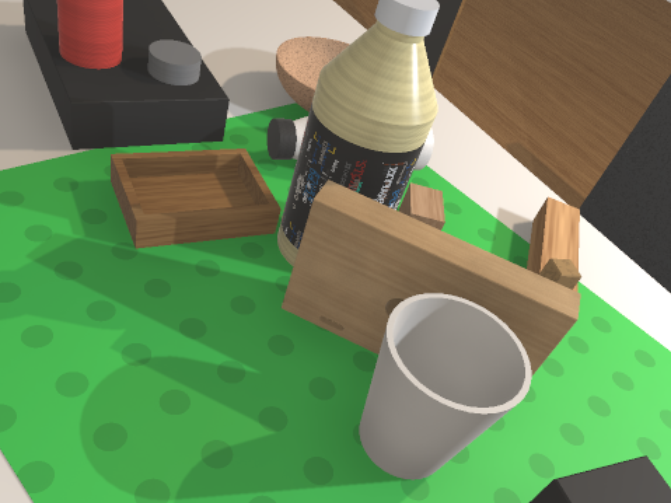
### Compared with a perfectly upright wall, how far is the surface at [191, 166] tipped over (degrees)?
about 0 degrees

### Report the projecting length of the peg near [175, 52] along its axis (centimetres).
about 1.6 centimetres

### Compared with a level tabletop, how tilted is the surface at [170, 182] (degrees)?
about 1 degree

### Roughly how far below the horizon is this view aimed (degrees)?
about 39 degrees

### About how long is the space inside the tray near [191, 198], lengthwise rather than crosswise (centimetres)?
about 8.3 centimetres

